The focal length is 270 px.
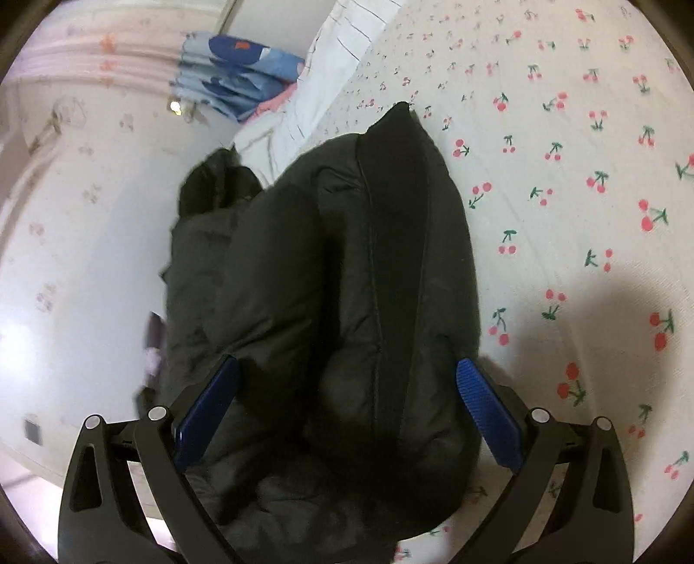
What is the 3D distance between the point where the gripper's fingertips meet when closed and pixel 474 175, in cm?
12.2

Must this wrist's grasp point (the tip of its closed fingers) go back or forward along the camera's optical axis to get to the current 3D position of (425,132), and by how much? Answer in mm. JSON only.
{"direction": "forward", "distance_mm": 39}

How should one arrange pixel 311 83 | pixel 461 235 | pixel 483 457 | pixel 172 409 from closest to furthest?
pixel 172 409 → pixel 483 457 → pixel 461 235 → pixel 311 83

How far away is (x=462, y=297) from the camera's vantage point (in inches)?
4.63

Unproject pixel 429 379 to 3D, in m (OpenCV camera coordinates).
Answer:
(0.037, 0.042, 0.107)

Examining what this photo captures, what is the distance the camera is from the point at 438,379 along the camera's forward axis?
0.106 meters

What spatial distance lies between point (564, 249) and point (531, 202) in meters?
0.028

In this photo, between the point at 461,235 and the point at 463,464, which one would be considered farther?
the point at 461,235

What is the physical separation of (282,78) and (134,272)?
0.995 m

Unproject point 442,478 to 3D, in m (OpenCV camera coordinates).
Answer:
(0.043, 0.084, 0.087)

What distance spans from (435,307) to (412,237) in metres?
0.039

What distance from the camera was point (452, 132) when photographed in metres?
0.148

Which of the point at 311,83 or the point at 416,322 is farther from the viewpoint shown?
the point at 311,83

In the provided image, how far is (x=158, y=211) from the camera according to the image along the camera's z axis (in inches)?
40.32

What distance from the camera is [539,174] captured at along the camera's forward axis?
0.092 meters

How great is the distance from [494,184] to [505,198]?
0.012m

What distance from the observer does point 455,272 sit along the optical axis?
0.122 meters

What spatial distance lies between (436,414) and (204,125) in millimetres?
1465

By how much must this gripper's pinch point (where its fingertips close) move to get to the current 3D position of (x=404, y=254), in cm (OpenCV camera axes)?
(3.0, -5.1, 0.3)

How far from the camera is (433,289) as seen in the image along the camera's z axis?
0.405 feet

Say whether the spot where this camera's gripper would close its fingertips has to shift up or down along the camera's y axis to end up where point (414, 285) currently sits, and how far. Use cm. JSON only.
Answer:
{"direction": "up", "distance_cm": 3.5}

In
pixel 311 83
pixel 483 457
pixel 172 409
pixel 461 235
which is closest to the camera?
pixel 172 409

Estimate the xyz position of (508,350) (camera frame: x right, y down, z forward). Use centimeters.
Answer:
(7.1, 2.9, 9.7)

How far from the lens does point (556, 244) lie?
0.083 meters

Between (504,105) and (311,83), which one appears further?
(311,83)

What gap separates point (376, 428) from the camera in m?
0.106

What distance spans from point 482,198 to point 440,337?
0.076m
